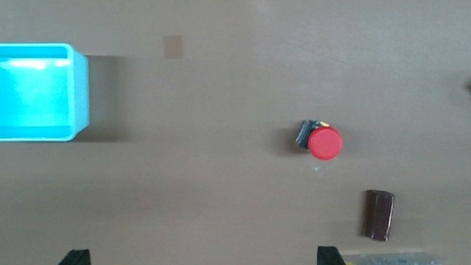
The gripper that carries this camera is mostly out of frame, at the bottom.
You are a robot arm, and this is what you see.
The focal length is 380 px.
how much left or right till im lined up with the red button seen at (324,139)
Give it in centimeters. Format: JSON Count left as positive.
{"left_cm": -11.5}
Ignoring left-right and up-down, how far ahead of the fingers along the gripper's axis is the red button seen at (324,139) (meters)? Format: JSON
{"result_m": 0.266}
